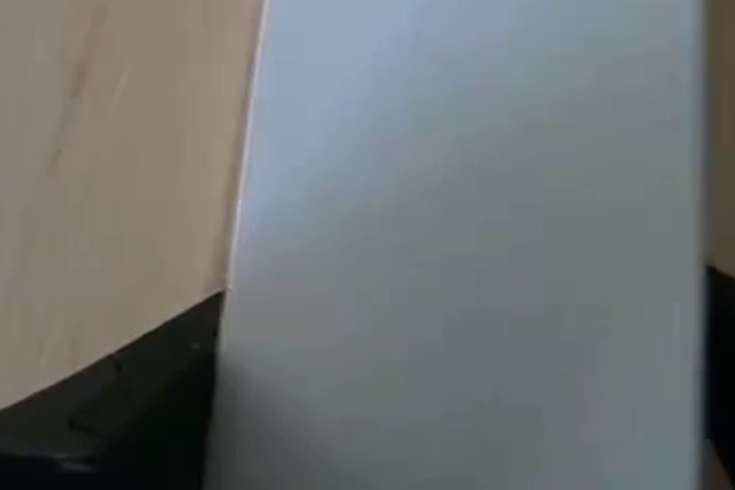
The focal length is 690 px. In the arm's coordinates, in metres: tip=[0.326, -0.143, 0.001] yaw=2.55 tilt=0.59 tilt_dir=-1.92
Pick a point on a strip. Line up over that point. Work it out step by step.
Strip: at (469, 260)
Where the gripper would land: (476, 300)
Error right in the picture ~ 0.001 m
Error up in the picture ~ 0.003 m
Picture right, in the arm's axes = (cos(yaw), sin(yaw)) = (cos(2.55), sin(2.55)) = (-0.830, 0.558)
Picture up, in the arm's axes = (-sin(yaw), cos(yaw)) = (-0.558, -0.830)
Move = error right * picture right + error up * picture up = 0.001 * (-0.830, 0.558) + 0.003 * (-0.558, -0.830) = (-0.003, -0.002) m
Target = tip + move = (0.326, -0.143) + (-0.003, -0.002) = (0.323, -0.145) m
Length of the move = sqrt((-0.003)**2 + (-0.002)**2) = 0.004 m
Already lined up (within 0.02 m)? 0.004 < 0.02, so yes
